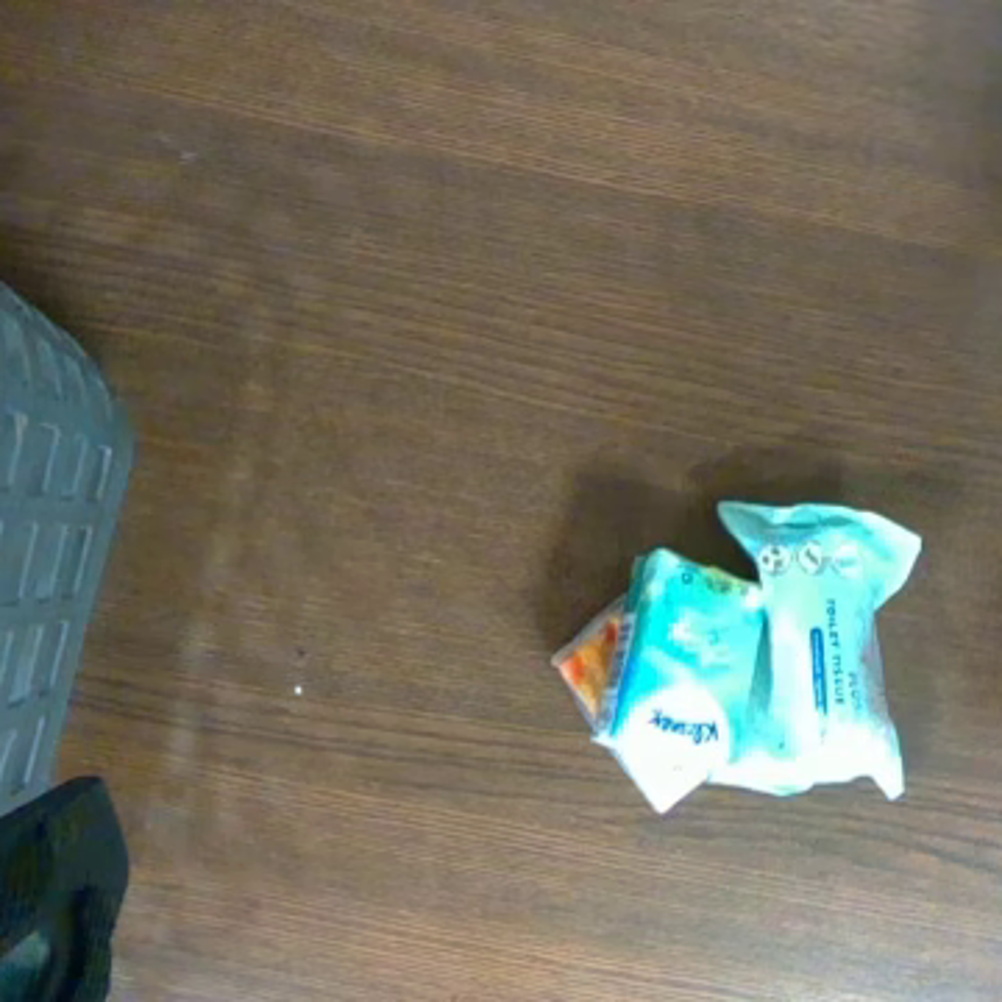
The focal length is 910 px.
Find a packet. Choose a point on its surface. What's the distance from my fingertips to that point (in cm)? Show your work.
Where the fingertips would meet: at (565, 822), depth: about 9.5 cm
Packet: at (836, 555), depth: about 35.2 cm
Ahead = object depth - fingertip depth = 35.2 - 9.5 = 25.7 cm
Right of the fingertips: about 10.3 cm
Down from the fingertips: about -1.3 cm
Straight-line distance = sqrt(ahead^2 + right^2 + down^2) = sqrt(25.7^2 + 10.3^2 + (-1.3)^2) = 27.7 cm
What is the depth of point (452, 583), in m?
0.389
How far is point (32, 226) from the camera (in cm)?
39.7
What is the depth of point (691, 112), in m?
0.409
